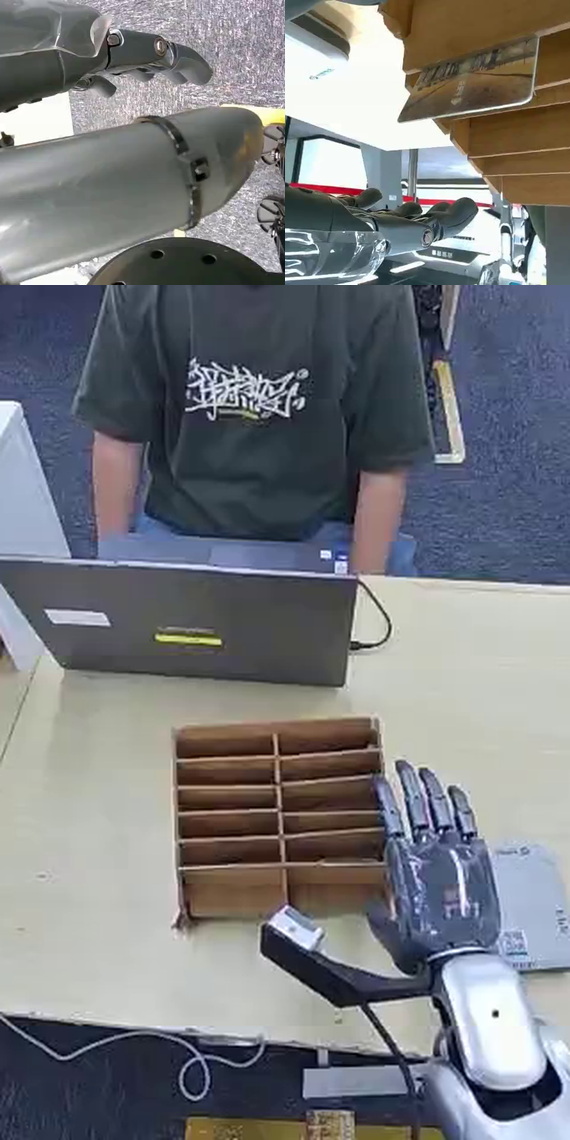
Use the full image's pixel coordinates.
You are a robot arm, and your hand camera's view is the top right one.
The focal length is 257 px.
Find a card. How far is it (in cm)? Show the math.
Pixel: (472, 80)
Endpoints: (412, 92), (536, 68)
Size in the image = √((536 - 412)² + (92 - 68)²) = 126 px
Physical size ≈ 5.3 cm
Depth = focal length · physical size / size in the image = 257 · 5.3 / 126 = 10.8 cm
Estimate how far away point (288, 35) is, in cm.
19.0
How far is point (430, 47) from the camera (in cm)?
12.5
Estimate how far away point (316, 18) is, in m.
0.206
